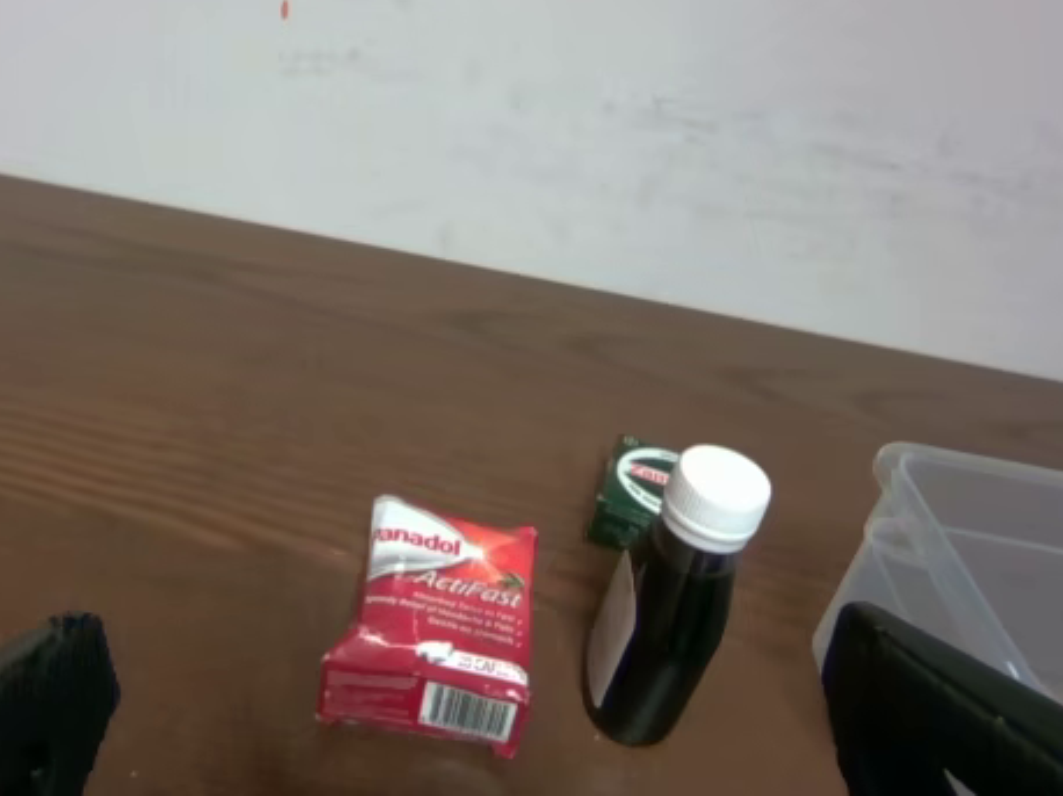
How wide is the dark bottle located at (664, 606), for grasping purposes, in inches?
Approximately 1.5 in.
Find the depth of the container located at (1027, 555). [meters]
Close to 0.284 m.
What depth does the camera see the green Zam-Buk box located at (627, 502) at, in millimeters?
353 mm or so.
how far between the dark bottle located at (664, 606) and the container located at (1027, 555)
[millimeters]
Best guess: 157 mm.
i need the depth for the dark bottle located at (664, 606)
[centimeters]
The camera is 24.0 cm from the dark bottle located at (664, 606).
